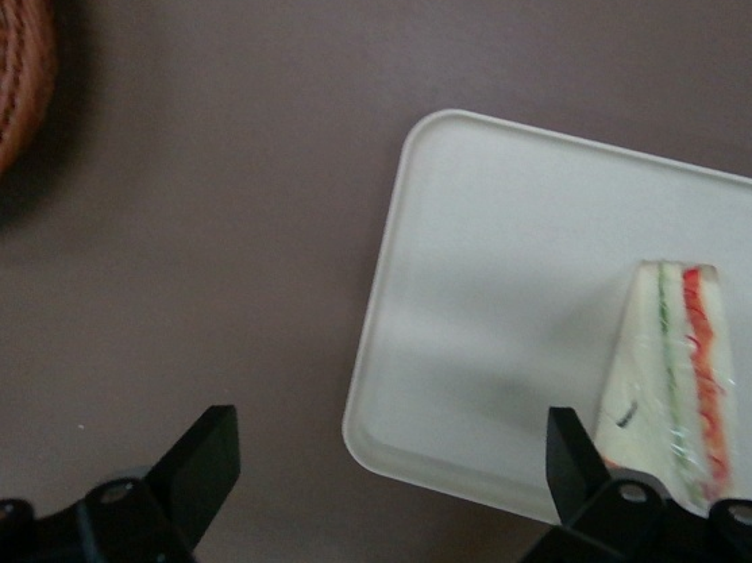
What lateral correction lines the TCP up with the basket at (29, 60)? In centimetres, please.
Estimate: 23.9 cm to the left.
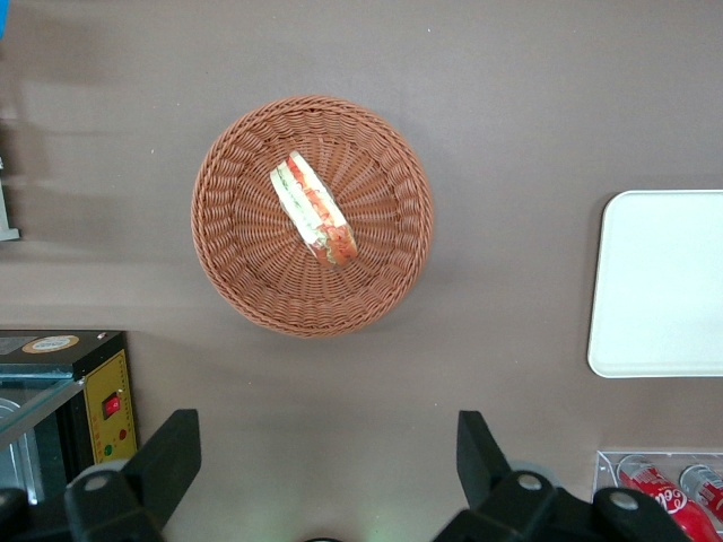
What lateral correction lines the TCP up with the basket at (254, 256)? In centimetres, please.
Estimate: 13.2 cm to the left.
